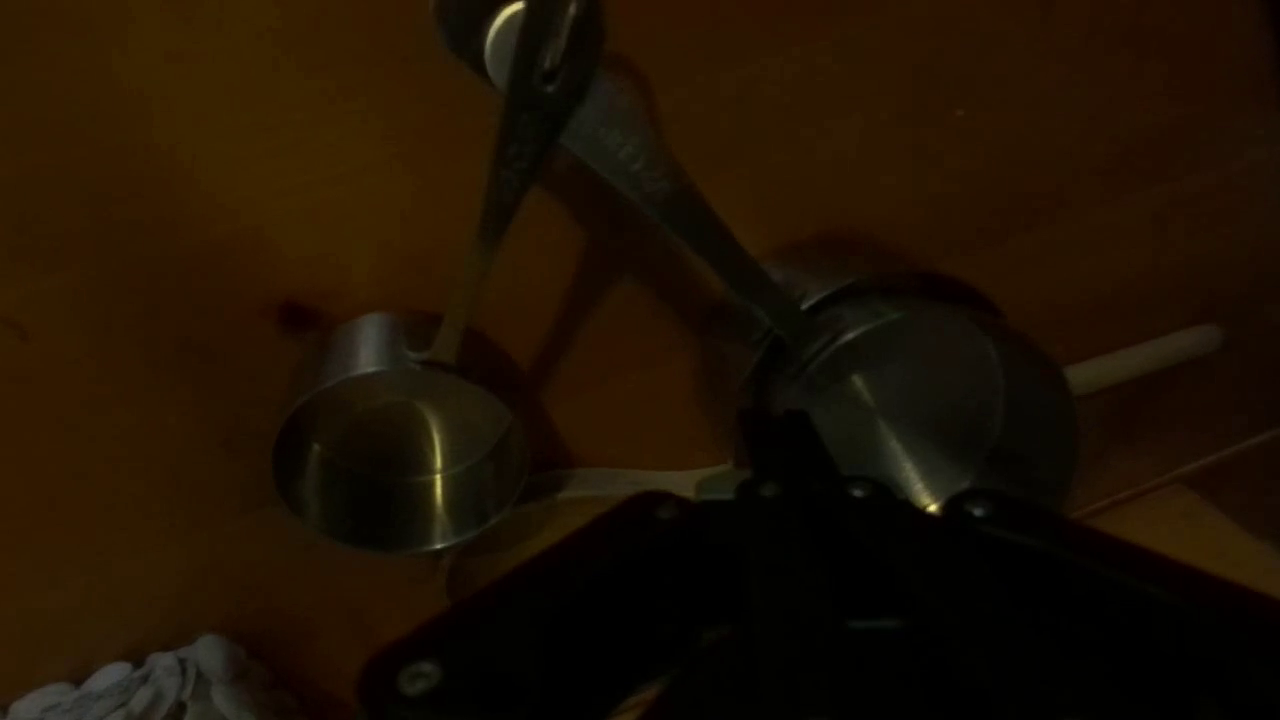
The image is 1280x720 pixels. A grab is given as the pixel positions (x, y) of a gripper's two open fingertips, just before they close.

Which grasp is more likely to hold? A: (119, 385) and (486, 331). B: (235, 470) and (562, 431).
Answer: B

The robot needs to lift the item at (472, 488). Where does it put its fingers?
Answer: [[228, 433], [550, 370]]

